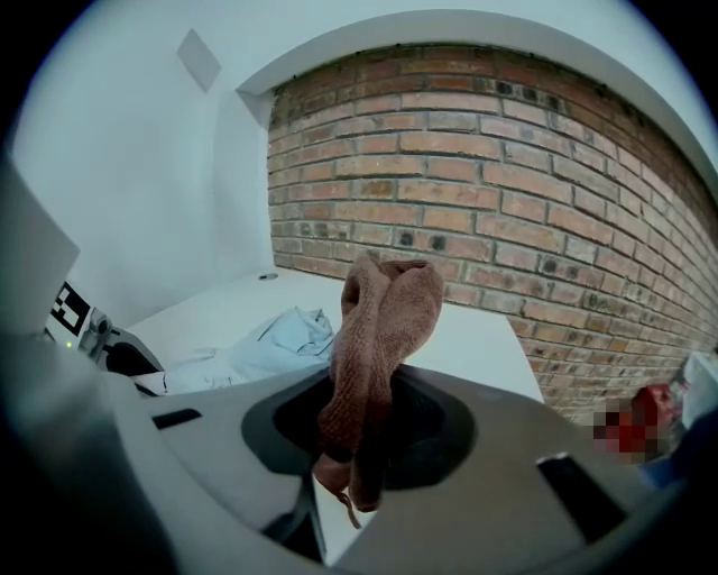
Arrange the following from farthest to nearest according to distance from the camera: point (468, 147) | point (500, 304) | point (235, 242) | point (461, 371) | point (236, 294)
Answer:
point (235, 242)
point (236, 294)
point (500, 304)
point (468, 147)
point (461, 371)

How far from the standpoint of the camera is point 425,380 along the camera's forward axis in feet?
0.263

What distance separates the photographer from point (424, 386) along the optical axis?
0.242 feet

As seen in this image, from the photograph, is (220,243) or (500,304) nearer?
(500,304)

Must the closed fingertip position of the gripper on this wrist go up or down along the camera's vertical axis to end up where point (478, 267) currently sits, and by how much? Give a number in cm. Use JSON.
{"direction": "up", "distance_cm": 8.9}

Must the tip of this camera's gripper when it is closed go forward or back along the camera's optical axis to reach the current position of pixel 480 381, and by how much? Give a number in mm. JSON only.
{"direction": "forward", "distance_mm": 96}

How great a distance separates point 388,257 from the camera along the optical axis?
44.2cm

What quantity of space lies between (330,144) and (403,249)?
1.191ft

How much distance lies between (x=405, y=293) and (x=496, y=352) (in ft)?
1.014

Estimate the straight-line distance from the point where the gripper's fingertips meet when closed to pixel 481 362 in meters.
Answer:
0.261

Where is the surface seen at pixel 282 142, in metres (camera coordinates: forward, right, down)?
(0.450, -0.271, -0.480)

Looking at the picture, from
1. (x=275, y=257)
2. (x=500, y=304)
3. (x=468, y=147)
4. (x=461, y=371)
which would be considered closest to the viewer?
(x=461, y=371)

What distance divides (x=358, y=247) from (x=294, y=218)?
25.2 centimetres

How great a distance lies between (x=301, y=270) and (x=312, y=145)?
0.409m

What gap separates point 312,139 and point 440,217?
0.433 m

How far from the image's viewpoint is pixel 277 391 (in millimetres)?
65

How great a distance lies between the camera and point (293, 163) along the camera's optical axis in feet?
1.514

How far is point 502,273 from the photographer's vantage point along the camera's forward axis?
0.337 metres

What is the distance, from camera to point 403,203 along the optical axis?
383 mm

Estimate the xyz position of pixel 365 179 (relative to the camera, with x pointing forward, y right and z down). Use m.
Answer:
(0.397, 0.009, -0.266)

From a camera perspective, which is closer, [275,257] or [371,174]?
[371,174]

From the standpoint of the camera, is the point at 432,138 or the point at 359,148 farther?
the point at 359,148

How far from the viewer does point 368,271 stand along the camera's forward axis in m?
0.097

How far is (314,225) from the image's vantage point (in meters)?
0.503

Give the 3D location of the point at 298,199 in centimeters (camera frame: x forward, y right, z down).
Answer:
(49.6, -20.2, -26.8)

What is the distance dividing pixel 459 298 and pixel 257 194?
2.397 feet

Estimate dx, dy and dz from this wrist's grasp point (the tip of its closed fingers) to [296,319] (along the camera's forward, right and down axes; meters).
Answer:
(0.059, -0.060, -0.016)
